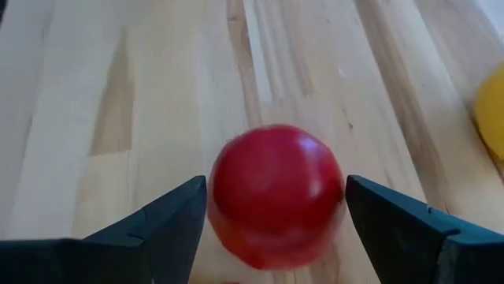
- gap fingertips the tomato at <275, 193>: 6 mm.
